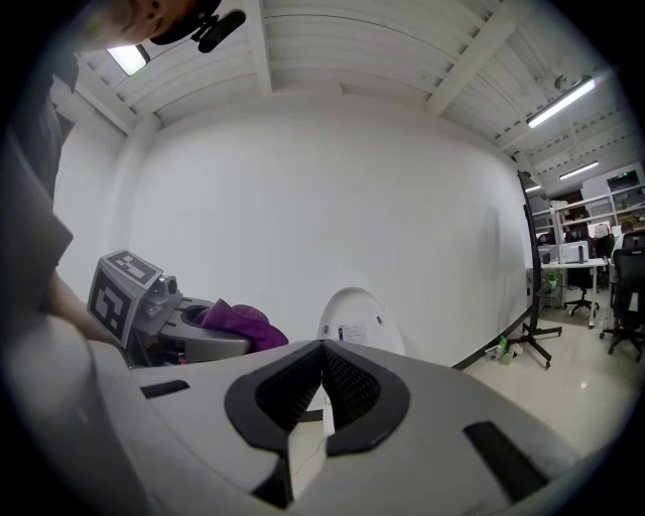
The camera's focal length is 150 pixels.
Prompt: The lid located at x=361, y=320 is how far from the camera (mm)?
Response: It's 705 millimetres away.

Prompt: What's the depth to the surface at x=427, y=253 (mm)?
Response: Close to 939 millimetres.

Prompt: Not the pixel distance, the real one: how far is the lid located at x=361, y=320 from the surface at x=419, y=286 (mm)?
Response: Straight line: 491 millimetres.

Prompt: What depth would a depth sensor at the camera report for the surface at x=412, y=284 (mm)?
Response: It's 879 millimetres away.

Prompt: the depth at the surface at x=338, y=234 (mm)?
Response: About 836 millimetres.

Prompt: Let me know the depth of the surface at x=220, y=213. [mm]
Response: 767 millimetres, roughly.

Prompt: Give the depth of the surface at x=419, y=286 relative to the camera. [mm]
Response: Its depth is about 888 millimetres.

Prompt: From the camera, how far is the surface at x=351, y=224 (mm)?
Response: Roughly 863 millimetres from the viewpoint.

